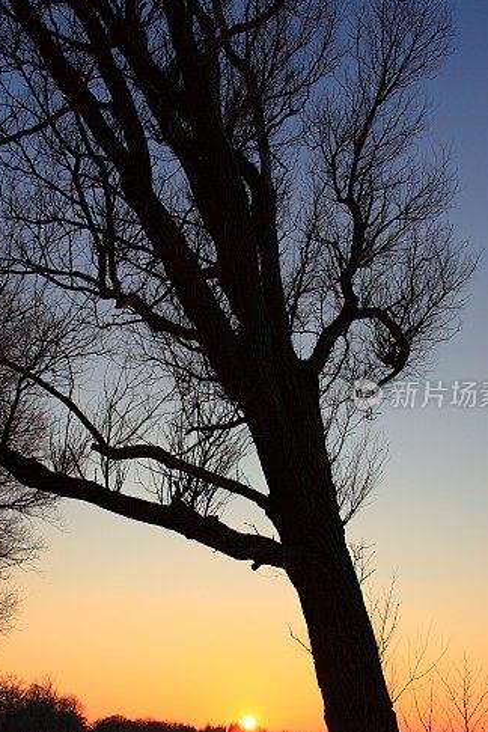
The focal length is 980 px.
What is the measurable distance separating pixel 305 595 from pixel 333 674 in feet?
1.95

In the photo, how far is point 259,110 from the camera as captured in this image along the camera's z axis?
9005 mm

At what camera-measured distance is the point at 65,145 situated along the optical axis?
26.6ft

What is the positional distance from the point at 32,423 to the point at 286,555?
647 cm

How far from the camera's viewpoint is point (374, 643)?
7.23m

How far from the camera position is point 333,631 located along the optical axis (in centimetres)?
710

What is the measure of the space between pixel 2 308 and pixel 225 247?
13.7 ft

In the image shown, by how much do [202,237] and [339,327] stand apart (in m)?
1.46

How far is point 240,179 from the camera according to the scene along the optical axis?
8.33 metres

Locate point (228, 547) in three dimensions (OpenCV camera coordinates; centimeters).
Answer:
(-12, 132, 706)

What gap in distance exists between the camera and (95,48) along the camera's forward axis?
779 cm

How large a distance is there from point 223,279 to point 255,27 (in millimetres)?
2280

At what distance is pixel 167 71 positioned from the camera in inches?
331

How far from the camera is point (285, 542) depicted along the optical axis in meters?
7.43

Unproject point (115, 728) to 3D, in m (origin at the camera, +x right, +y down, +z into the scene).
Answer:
(-8.90, 25.05, 66.49)

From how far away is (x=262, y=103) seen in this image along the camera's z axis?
904 cm

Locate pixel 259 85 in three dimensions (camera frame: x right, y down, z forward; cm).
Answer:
(14, -257, 903)

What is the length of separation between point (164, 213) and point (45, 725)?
156 feet
